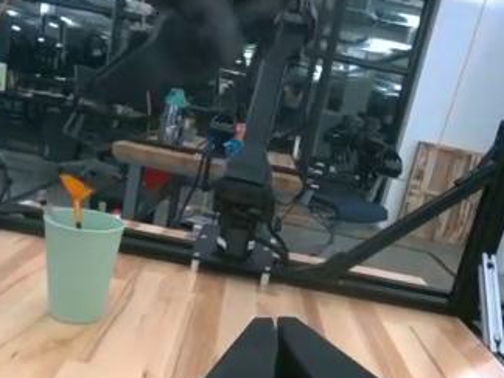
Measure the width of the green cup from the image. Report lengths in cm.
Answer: The estimated width of the green cup is 7 centimeters.
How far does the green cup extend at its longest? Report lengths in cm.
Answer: Physically, the green cup is about 12 centimeters in length.
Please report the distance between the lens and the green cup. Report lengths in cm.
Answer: The green cup has a depth from the camera of 49 centimeters.
